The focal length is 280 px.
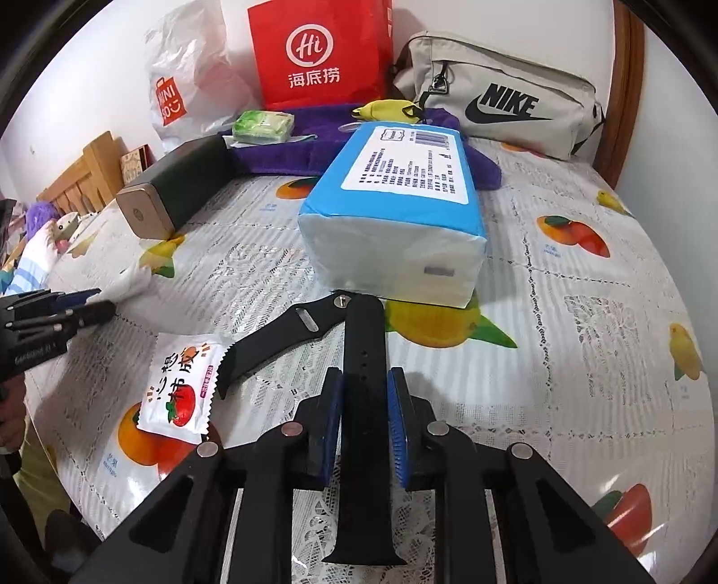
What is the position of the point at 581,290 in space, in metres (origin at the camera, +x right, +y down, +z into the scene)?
(0.158, -0.011, 0.155)

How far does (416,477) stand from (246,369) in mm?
102

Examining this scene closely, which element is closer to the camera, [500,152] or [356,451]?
[356,451]

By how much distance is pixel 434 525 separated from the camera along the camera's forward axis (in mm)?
83

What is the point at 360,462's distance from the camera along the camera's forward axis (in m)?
0.097

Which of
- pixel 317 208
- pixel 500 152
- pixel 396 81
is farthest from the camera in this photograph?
pixel 396 81

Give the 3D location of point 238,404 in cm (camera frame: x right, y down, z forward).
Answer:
(-6.3, 4.9, 12.0)

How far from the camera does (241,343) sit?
0.462ft

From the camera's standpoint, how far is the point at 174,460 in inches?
3.90

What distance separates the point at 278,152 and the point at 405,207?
20.9 centimetres

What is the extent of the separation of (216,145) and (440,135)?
234mm

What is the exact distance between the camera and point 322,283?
0.159 meters

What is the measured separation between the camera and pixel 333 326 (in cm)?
14.7

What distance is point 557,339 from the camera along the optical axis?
133mm

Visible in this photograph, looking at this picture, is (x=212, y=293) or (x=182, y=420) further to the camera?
(x=212, y=293)

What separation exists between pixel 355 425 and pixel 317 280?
0.310 feet

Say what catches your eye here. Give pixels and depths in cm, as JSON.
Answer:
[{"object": "snack sachet", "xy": [180, 386], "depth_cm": 11.8}, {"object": "blue tissue pack", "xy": [394, 203], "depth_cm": 12.0}]

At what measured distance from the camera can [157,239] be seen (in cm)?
22.1
